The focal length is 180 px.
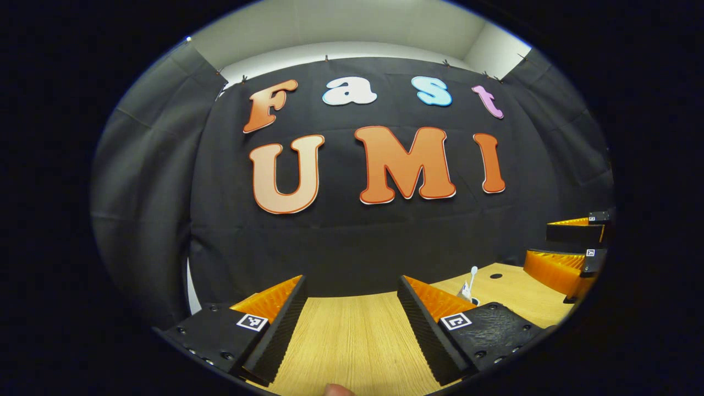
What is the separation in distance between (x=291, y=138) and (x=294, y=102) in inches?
5.90

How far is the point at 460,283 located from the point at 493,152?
450 millimetres

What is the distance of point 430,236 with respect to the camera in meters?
0.42

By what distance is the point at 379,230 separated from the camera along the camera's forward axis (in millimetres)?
437

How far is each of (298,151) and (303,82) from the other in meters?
0.31

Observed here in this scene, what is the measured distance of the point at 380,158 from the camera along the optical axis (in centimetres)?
43.2

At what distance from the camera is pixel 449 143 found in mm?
420

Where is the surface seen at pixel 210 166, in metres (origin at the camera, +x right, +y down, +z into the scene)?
(-0.470, -0.158, 0.446)

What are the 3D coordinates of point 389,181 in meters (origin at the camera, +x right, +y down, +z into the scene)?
(0.089, -0.075, 0.432)

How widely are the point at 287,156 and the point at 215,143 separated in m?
0.31

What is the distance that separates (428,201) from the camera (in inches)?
16.60

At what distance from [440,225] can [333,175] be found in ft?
1.00

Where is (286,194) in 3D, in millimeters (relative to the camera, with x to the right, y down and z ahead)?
(-165, -40, 436)

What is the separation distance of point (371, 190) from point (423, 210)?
0.460 feet

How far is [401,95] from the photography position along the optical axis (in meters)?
0.42

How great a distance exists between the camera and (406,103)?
16.61 inches

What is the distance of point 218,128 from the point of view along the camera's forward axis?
0.45m

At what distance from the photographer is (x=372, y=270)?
437 millimetres
